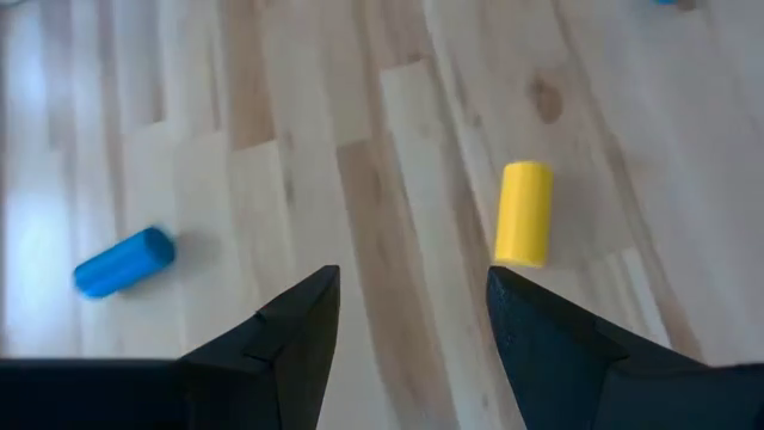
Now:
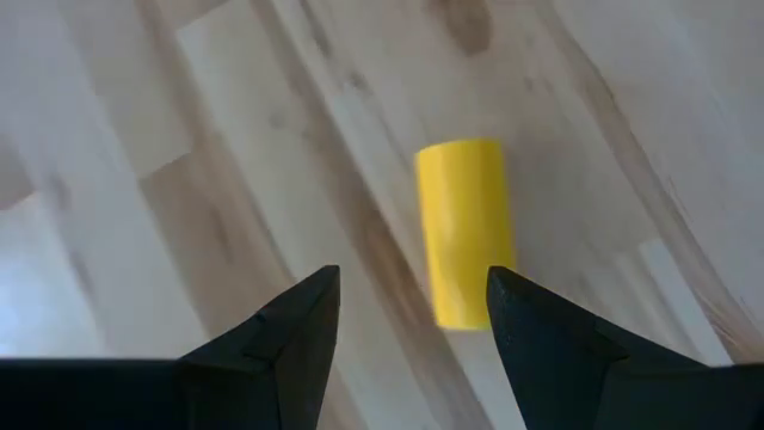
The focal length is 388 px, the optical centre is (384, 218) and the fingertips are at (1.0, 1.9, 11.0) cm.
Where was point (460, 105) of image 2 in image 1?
[533, 149]
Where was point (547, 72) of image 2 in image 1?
[588, 141]
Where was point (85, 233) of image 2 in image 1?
[297, 170]
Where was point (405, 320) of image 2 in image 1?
[472, 261]
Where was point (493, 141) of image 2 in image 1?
[548, 170]
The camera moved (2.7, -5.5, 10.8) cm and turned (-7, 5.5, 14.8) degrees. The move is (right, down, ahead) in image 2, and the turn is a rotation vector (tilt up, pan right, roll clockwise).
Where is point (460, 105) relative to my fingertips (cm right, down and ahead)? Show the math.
Same point in image 1: (533, 149)
Lens distortion: small
Without the rotation = (533, 149) rotated by (7, -5.5, -14.8) degrees = (468, 70)
Parallax in y = 70 - 105 = -35 px
Pixels from centre = 70 - 218 = -148 px
Depth = (focal length × move down - pixels from centre × move ahead) / parallax = (388 × (-5.5) - (-148) × 10.8) / (-35) = (-2134 - (-1598.4)) / (-35) = -535.6 / (-35) = 15.3 cm
Right of the camera = (x - centre x) × depth / focal length = (460 - 384) × 15.3 / 388 = 3.0 cm
Down from the camera = (y - centre y) × depth / focal length = (105 - 218) × 15.3 / 388 = -4.5 cm
From the fingertips = (right, down, depth) - fingertips = (3.0, -4.5, 15.3) - (1.0, 1.9, 11.0) = (2.0, -6.4, 4.3) cm
Between the fingers? no
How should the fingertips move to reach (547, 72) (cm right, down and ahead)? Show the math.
Same point in image 1: (588, 141)
Lens distortion: small
Without the rotation = (588, 141) rotated by (7, -5.5, -14.8) degrees = (518, 50)
Parallax in x = 518 - 547 = -29 px
Pixels from centre = 518 - 384 = 134 px
Depth = (focal length × move right - pixels from centre × move ahead) / parallax = (388 × 2.7 - 134 × 10.8) / (-29) = (1047.6 - 1447.2) / (-29) = -399.6 / (-29) = 13.8 cm
Right of the camera = (x - centre x) × depth / focal length = (547 - 384) × 13.8 / 388 = 5.8 cm
Down from the camera = (y - centre y) × depth / focal length = (72 - 218) × 13.8 / 388 = -5.2 cm
From the fingertips = (right, down, depth) - fingertips = (5.8, -5.2, 13.8) - (1.0, 1.9, 11.0) = (4.8, -7.1, 2.8) cm
Between the fingers? no
